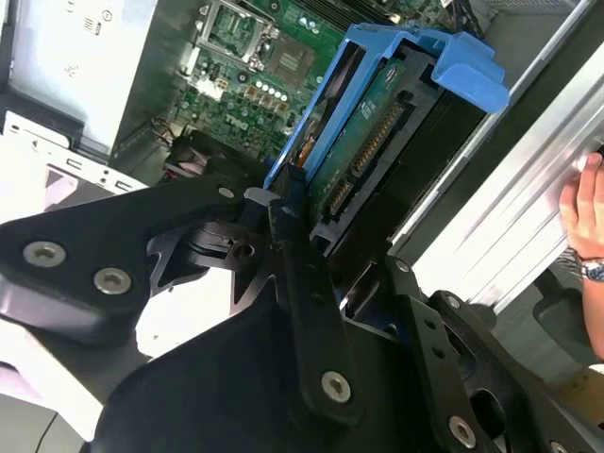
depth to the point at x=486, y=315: 57.4 cm.
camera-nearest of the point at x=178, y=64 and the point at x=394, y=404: The point at x=394, y=404.
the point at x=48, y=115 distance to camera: 26.7 cm.
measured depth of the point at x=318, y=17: 36.3 cm.
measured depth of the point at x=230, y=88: 39.7 cm.
